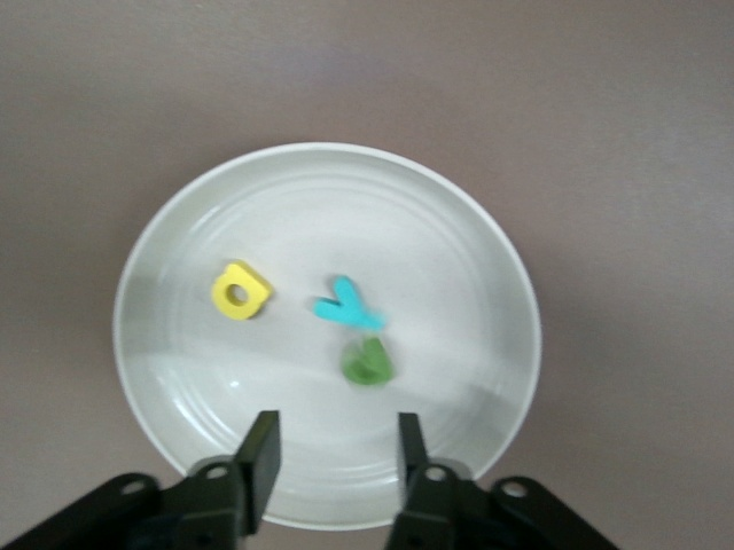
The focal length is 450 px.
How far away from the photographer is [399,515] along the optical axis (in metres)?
0.094

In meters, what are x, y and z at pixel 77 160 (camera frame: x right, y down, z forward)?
(-0.139, -0.055, 0.209)

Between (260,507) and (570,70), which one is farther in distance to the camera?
(570,70)

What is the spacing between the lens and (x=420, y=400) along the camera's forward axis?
236mm

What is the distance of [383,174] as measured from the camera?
192 millimetres

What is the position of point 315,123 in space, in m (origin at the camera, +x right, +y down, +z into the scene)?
(-0.025, -0.070, 0.202)

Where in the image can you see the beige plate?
[459, 241]

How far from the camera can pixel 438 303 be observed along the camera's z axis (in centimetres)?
22.0

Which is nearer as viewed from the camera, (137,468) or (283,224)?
(283,224)

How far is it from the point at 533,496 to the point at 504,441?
0.390 feet

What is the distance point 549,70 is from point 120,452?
0.302 meters

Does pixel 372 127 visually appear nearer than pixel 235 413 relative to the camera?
Yes

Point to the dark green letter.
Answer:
(367, 361)

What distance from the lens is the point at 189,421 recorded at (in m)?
0.234

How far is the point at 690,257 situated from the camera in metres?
0.216

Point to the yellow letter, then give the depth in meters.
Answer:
(242, 290), 0.220 meters

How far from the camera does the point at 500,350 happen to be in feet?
0.712

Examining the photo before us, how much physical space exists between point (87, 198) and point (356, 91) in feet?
0.459

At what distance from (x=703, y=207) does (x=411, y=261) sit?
142 millimetres

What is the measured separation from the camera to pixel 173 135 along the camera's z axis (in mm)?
205
